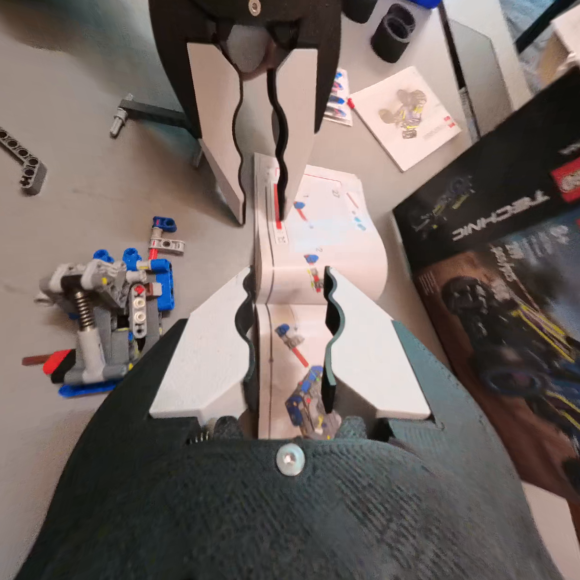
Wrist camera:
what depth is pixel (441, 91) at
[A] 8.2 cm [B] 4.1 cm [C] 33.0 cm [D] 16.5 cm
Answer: [C] 33.0 cm
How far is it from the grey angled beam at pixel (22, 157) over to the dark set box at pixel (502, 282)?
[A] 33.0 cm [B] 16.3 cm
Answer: [A] 33.0 cm
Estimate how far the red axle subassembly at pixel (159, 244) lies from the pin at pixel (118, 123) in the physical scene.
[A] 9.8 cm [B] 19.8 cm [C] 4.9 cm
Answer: [A] 9.8 cm
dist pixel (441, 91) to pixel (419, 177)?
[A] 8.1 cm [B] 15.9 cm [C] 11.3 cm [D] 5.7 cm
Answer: [B] 15.9 cm
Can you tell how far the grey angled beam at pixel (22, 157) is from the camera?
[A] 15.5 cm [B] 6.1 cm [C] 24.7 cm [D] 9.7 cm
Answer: [A] 15.5 cm
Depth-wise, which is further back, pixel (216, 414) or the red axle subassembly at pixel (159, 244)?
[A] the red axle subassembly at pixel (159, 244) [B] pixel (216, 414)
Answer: [A] the red axle subassembly at pixel (159, 244)
